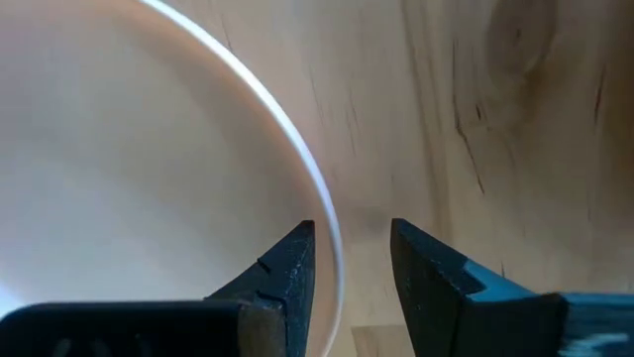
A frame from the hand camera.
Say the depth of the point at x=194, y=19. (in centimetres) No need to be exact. 10 cm.
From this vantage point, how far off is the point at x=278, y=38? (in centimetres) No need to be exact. 10 cm.
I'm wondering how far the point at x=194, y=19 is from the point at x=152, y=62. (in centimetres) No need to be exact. 2 cm.
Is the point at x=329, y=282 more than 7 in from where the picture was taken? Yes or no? No.
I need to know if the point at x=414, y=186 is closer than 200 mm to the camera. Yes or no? Yes.
